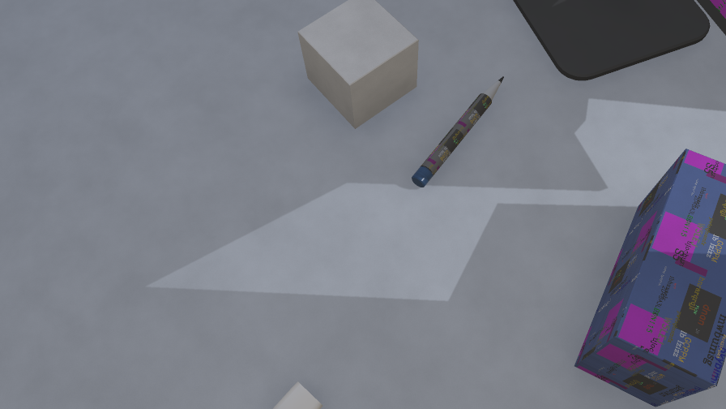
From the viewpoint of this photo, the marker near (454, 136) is 57.1 centimeters away.
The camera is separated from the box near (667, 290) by 40.7 centimeters.
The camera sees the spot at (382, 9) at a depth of 56.9 centimeters.
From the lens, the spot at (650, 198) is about 50.4 centimeters away.
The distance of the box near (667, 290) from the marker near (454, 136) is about 23.7 centimeters.
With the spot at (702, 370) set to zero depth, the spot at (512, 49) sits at 24.7 centimeters.
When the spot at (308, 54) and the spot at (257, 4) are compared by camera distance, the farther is the spot at (257, 4).
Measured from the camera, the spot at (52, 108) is 63.0 centimeters away.
